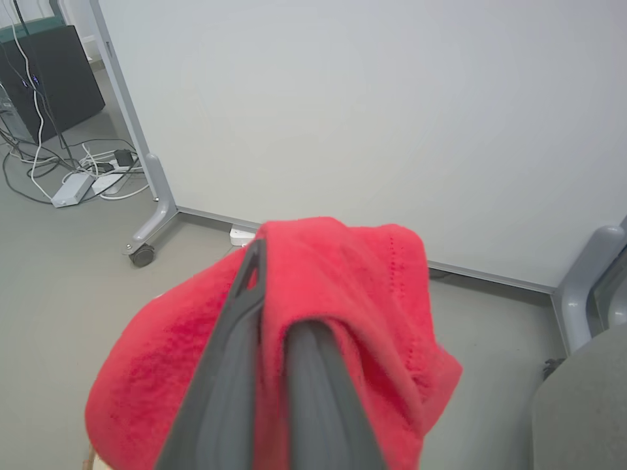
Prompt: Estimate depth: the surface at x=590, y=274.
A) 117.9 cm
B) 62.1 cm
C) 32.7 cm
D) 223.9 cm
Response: B

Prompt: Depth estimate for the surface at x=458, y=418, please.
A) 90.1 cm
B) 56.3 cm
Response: B

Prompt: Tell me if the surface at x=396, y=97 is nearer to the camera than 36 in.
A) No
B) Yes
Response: B

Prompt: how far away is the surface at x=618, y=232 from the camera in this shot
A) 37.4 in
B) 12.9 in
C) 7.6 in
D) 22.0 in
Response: D

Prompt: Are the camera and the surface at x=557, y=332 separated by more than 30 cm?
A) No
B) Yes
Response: B

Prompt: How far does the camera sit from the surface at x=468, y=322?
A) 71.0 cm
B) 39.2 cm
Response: A

